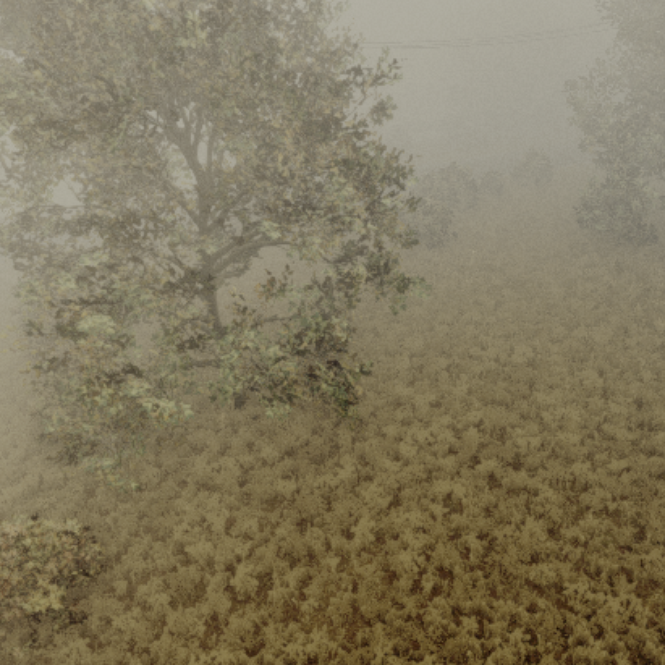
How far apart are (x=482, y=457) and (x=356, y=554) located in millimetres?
4226

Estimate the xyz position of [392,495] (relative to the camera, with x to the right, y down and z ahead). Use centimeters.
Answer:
(151, 391, 1258)

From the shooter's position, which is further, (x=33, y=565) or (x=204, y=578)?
(x=204, y=578)

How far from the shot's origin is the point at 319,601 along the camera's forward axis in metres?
10.9

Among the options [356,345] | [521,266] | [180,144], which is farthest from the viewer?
[521,266]

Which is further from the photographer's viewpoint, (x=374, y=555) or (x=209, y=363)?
(x=209, y=363)

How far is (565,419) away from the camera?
1449 cm

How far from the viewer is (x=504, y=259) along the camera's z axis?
25277mm

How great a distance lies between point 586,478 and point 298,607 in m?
7.66

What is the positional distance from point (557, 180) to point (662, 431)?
102 ft

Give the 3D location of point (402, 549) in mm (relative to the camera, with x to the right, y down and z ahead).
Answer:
(1527, 4549, 11042)

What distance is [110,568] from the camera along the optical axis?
12519 millimetres

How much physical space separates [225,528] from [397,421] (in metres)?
5.66

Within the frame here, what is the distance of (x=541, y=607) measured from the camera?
10.1m

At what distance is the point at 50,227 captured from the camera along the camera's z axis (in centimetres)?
1449

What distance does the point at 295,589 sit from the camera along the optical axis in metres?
11.2

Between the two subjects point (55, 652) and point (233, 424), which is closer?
point (55, 652)

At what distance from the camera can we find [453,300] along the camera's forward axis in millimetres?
22735

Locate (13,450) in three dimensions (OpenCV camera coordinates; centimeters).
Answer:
(-912, 337, 1619)

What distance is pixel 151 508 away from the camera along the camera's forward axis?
43.5ft

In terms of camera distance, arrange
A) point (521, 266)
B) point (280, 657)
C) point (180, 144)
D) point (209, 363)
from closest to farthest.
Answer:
point (280, 657) < point (180, 144) < point (209, 363) < point (521, 266)

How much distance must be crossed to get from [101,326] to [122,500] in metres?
6.24

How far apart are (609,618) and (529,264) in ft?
60.1
